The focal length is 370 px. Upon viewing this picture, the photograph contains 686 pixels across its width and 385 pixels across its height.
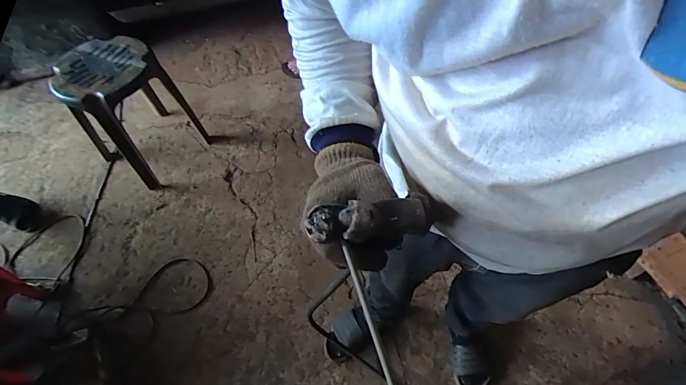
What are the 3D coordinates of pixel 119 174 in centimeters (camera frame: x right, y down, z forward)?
(-89.0, -7.3, 146.5)

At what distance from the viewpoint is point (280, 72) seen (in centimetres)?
176.4

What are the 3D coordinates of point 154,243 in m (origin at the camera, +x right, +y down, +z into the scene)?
(-0.676, 0.183, 1.320)

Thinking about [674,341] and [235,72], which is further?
[235,72]

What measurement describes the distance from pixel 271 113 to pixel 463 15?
149.7 cm

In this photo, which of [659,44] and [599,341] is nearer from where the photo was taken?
[659,44]

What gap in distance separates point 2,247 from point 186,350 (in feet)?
2.422

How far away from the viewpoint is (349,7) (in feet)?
0.821

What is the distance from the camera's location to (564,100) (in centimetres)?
22.6

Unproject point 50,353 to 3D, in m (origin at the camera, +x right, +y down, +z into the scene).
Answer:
(-0.874, 0.480, 1.099)

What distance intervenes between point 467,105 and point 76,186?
160.9 centimetres

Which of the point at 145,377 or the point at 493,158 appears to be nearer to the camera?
the point at 493,158

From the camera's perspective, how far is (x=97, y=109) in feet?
3.551

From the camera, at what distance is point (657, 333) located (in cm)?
108.7

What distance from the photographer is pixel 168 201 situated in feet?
4.671

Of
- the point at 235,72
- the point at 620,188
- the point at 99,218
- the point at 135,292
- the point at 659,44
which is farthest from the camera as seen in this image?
the point at 235,72

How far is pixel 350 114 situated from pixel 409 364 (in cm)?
91.4

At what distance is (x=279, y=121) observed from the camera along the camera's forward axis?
159.9cm

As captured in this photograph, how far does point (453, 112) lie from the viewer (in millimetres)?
261

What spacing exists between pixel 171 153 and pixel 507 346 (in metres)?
1.419

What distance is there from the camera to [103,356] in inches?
41.29

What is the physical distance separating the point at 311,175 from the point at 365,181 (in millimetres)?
1166

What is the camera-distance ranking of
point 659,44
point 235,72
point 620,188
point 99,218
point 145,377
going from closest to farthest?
point 659,44
point 620,188
point 145,377
point 99,218
point 235,72
